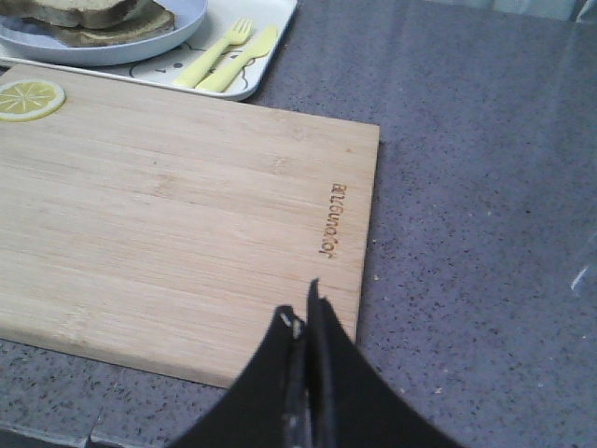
Find the distance between the spot at pixel 144,343 and the camera. Round it.

0.23 metres

Looking at this photo, what's the depth of the spot at pixel 338,195? Round it.

0.32 metres

How far is the spot at pixel 349,345 from the spot at pixel 585,54? Round it.

0.63 metres

How far is the spot at pixel 144,343 to the spot at pixel 74,420? Round it.

0.05 metres

Ranking the spot at pixel 349,345 and the spot at pixel 511,242 by distance from the camera, which comes out farther?

The spot at pixel 511,242

what is distance of the spot at pixel 585,54 to the camera
Round it.

0.57 metres

depth of the spot at pixel 74,420
Round it.

0.22 metres

Please determine how far apart the spot at pixel 511,242 and the spot at pixel 587,94 are. Round it.

0.27 metres

